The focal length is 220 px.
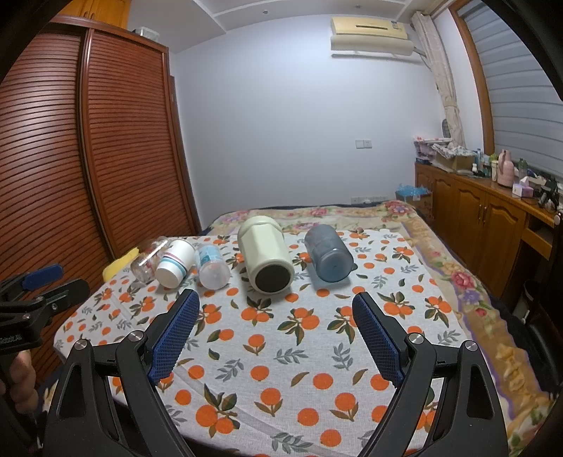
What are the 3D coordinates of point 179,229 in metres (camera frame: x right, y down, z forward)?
(-0.621, -0.027, 1.309)

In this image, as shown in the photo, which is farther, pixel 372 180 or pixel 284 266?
pixel 372 180

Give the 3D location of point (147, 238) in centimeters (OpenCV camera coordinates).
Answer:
(-67.9, 2.8, 100.9)

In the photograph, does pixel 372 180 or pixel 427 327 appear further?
pixel 372 180

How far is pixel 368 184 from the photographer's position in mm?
2112

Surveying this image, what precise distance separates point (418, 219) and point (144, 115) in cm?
168.4

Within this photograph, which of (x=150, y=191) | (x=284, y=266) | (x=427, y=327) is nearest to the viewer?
(x=427, y=327)

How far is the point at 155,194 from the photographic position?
1090 mm

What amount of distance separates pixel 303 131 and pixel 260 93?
60.4cm

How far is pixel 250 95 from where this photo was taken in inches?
75.24

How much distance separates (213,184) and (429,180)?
2294 mm

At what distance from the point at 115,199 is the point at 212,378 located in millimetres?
949

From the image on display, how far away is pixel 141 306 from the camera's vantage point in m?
0.320

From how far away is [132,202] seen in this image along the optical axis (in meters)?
0.907

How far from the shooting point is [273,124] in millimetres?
2016

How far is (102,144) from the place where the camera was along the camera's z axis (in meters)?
0.678

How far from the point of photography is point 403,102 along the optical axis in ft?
5.482
